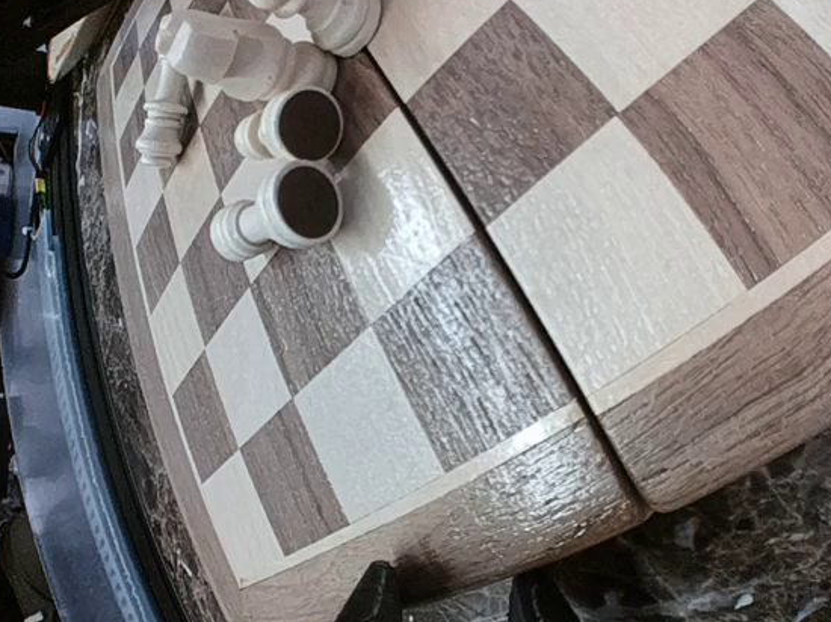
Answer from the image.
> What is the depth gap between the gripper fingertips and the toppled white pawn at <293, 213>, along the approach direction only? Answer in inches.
About 1.2in
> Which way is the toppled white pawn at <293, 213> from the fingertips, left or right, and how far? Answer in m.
Left by 0.031m
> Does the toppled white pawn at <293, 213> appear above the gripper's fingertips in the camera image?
Yes
